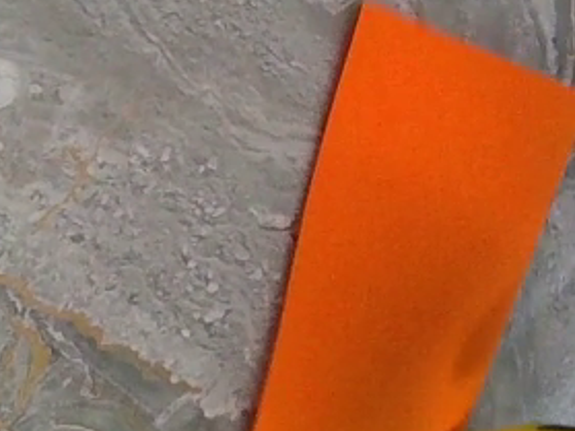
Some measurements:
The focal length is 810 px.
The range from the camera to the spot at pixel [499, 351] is 30 centimeters.
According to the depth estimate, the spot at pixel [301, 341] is 23 centimeters from the camera.
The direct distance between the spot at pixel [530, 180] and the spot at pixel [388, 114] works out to 8 centimeters.
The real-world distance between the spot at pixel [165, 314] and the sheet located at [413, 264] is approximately 9 centimeters.
